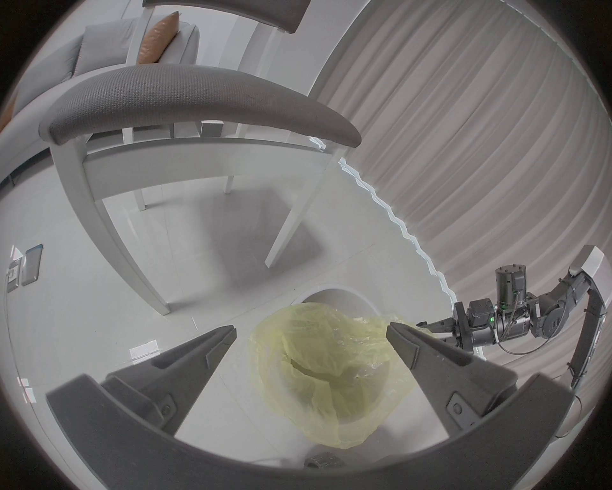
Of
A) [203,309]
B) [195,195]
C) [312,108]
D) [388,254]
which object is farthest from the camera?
[388,254]

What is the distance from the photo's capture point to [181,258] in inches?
16.16

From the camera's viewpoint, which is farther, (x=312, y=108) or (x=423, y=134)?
(x=423, y=134)

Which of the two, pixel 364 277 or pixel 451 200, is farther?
pixel 451 200

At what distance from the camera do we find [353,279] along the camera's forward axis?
0.677 meters

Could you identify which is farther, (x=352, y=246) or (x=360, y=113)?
(x=360, y=113)

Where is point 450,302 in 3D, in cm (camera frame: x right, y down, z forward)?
(118.5, 46.1, 104.5)

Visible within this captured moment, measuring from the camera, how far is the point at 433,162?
3.283 ft

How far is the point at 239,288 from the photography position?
1.475 ft

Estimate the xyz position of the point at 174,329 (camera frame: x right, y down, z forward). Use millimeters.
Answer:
(-320, 201, 307)

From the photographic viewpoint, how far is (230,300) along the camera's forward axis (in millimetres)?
417

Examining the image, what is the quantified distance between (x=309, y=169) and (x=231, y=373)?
46.9 centimetres

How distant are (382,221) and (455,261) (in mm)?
675

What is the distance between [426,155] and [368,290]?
1162 mm

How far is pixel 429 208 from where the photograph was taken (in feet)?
3.618

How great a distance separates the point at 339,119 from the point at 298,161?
8.3 cm

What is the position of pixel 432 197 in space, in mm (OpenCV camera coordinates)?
(999, -389, 1087)

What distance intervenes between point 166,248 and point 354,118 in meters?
1.725

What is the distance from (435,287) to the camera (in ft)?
3.347

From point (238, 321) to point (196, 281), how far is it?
160mm

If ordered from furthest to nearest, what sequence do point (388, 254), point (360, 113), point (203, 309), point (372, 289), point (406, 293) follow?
point (360, 113) → point (388, 254) → point (406, 293) → point (372, 289) → point (203, 309)

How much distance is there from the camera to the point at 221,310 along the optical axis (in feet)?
1.278

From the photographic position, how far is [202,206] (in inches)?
21.35
